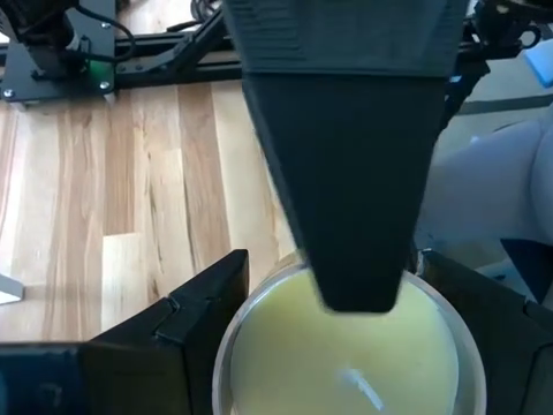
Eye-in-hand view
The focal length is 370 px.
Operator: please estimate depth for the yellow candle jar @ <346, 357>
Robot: About 2.6 in
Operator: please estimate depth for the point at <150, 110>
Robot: About 19.3 in
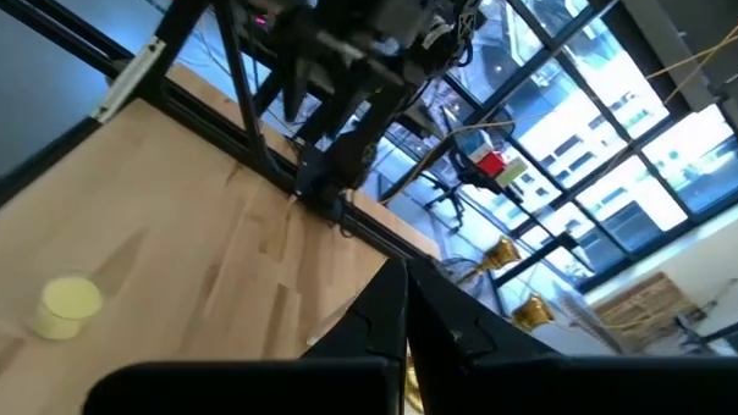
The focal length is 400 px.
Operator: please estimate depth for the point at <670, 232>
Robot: About 189.9 in
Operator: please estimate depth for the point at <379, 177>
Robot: About 133.0 in
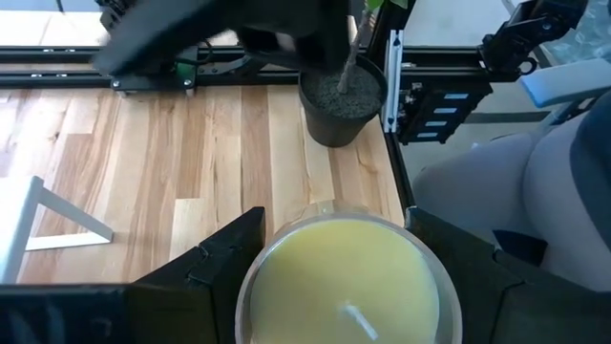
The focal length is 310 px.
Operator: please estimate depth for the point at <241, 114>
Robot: About 19.8 in
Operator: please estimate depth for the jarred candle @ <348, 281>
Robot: About 2.7 in
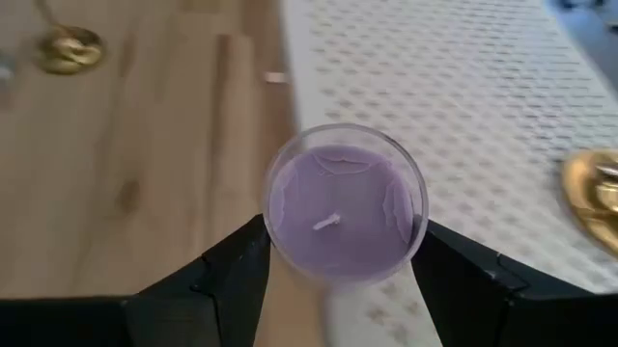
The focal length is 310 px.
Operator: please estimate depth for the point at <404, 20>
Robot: About 8.4 in
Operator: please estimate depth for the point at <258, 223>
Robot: About 3.8 in
